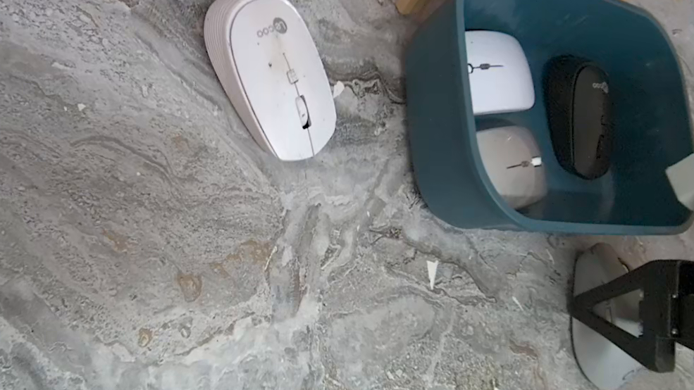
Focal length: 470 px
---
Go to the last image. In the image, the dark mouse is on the right.
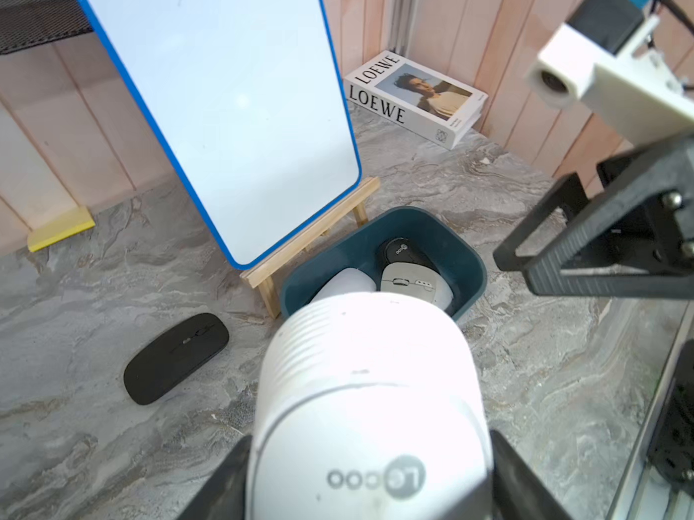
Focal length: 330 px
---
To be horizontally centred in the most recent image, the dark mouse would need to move right.
